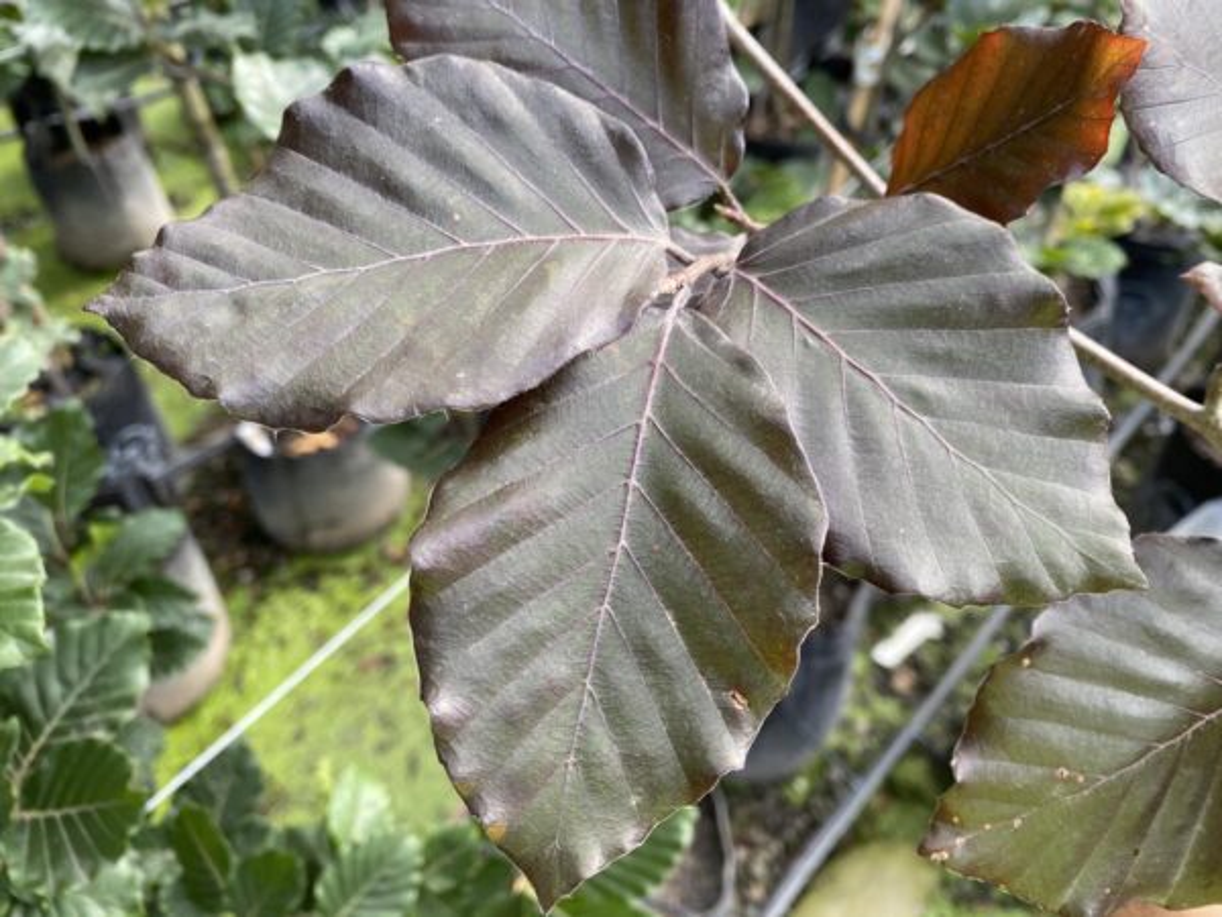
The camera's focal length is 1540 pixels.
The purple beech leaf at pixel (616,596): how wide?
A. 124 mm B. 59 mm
B
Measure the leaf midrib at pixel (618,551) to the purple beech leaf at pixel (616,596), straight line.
7 mm
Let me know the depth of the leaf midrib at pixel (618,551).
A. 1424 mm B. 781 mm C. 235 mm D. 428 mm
C
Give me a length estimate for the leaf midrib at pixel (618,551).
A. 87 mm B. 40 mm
A
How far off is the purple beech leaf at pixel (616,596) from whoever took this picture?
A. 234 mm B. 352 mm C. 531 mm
A
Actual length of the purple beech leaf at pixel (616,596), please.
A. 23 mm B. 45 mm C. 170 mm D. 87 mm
D
